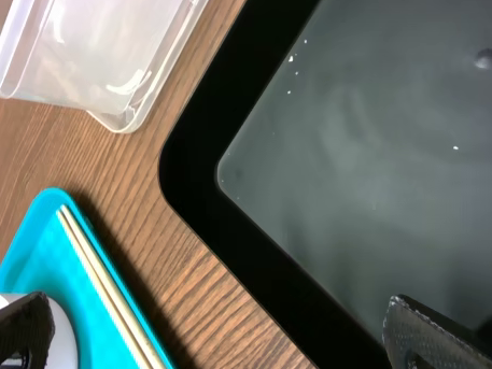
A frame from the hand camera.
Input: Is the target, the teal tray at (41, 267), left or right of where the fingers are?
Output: left
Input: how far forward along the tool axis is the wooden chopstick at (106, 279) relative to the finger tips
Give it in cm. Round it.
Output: 14
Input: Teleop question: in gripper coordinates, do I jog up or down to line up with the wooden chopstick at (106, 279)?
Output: down
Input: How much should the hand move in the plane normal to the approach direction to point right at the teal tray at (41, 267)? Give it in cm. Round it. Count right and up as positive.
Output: [-17, -14]
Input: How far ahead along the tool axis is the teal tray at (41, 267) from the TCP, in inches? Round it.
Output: 8
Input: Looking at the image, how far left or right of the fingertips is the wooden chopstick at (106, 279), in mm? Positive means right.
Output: -84
